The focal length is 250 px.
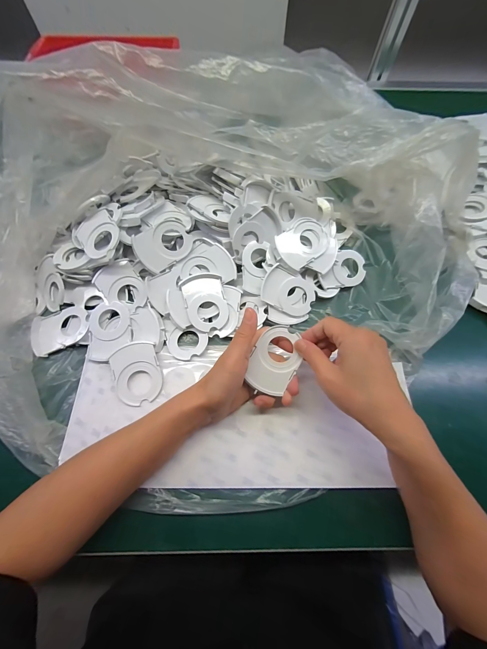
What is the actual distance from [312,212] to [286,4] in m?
0.824

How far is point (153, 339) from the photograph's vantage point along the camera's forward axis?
12.94 inches

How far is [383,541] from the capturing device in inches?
9.99

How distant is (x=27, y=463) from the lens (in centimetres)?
27.1

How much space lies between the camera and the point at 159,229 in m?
0.343

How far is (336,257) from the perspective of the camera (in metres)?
0.365

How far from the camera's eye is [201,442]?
28.9cm

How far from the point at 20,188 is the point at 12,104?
0.083 metres

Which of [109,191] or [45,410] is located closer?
[45,410]

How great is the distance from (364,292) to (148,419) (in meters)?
0.337

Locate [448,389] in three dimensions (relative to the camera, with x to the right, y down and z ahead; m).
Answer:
(0.262, 0.084, 0.322)

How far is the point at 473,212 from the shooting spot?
39.5 centimetres

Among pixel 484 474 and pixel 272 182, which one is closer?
pixel 484 474

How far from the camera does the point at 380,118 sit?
332 mm

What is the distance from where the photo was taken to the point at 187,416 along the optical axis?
25.2 centimetres

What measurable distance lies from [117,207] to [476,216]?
1.735 feet

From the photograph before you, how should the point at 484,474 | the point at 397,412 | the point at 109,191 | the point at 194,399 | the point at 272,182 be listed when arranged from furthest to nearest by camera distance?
the point at 272,182 → the point at 109,191 → the point at 484,474 → the point at 194,399 → the point at 397,412

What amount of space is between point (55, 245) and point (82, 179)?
0.343ft

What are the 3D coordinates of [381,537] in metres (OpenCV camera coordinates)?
(0.140, 0.216, 0.256)

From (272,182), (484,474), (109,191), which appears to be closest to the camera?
(484,474)

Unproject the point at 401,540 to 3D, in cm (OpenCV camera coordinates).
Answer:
(15.7, 21.5, 25.1)

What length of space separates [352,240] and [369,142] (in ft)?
0.442

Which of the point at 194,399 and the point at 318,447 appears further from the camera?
the point at 318,447
